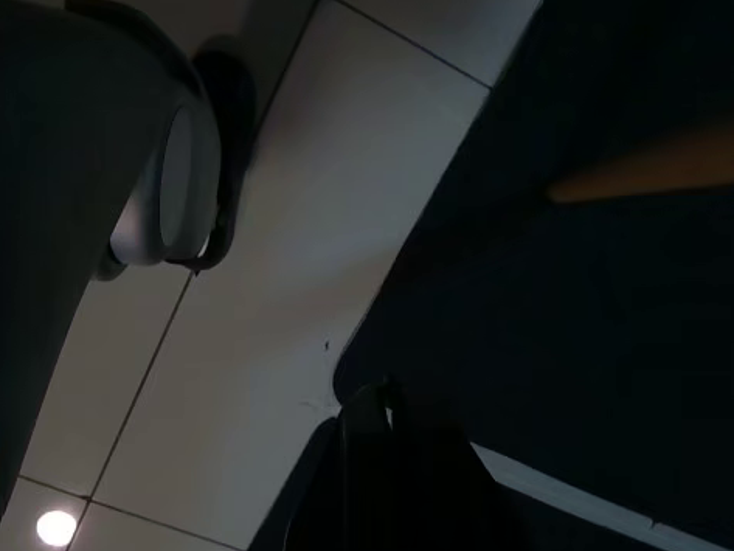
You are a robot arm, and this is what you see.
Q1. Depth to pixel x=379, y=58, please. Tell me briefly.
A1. Along the camera's viewing axis, pixel x=379, y=58 is 565 mm out.

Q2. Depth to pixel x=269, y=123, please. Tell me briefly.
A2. Along the camera's viewing axis, pixel x=269, y=123 is 573 mm out.

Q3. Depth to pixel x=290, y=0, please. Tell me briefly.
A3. Along the camera's viewing axis, pixel x=290, y=0 is 538 mm out.

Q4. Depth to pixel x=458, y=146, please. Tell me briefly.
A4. Along the camera's viewing axis, pixel x=458, y=146 is 601 mm out.

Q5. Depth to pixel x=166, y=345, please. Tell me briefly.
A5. Along the camera's viewing axis, pixel x=166, y=345 is 627 mm out.

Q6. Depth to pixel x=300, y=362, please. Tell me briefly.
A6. Along the camera's viewing axis, pixel x=300, y=362 is 651 mm out.

